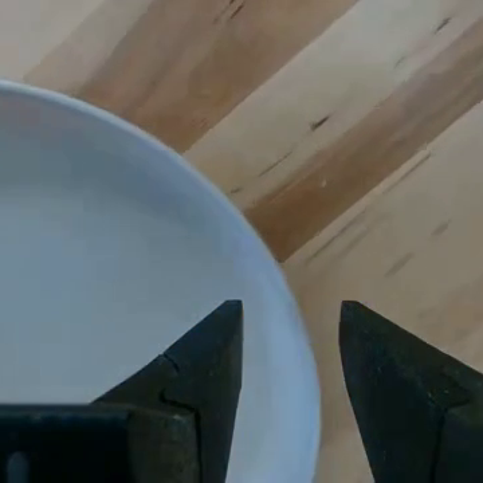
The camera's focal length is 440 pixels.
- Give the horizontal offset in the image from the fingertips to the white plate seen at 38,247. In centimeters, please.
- 7.6 centimeters to the left
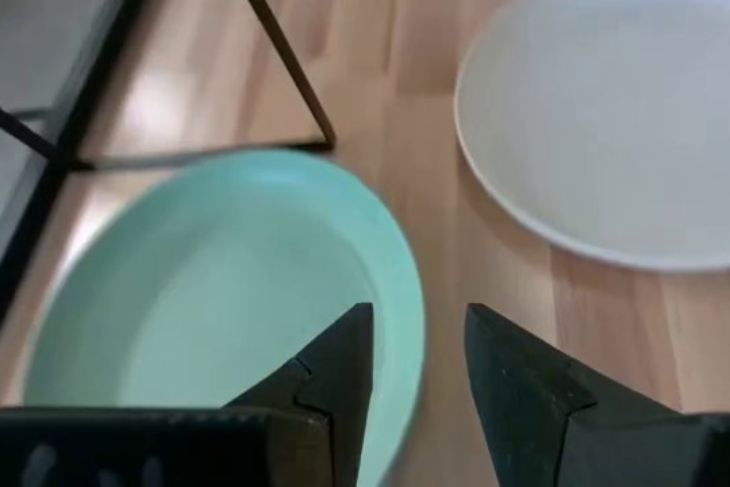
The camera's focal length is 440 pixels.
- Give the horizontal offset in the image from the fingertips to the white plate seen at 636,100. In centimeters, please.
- 12.1 centimeters to the right
